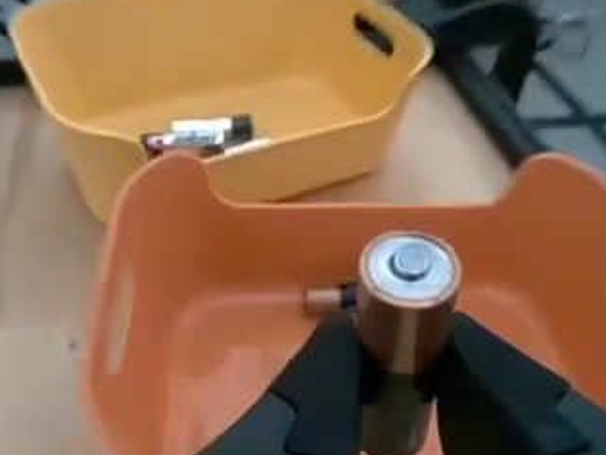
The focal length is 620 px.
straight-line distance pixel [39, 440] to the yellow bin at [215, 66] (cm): 26.0
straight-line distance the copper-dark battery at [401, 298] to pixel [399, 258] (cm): 0.6
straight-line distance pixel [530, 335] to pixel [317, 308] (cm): 10.2
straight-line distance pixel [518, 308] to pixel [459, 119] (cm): 17.1
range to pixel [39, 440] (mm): 244
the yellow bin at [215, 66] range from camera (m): 0.418
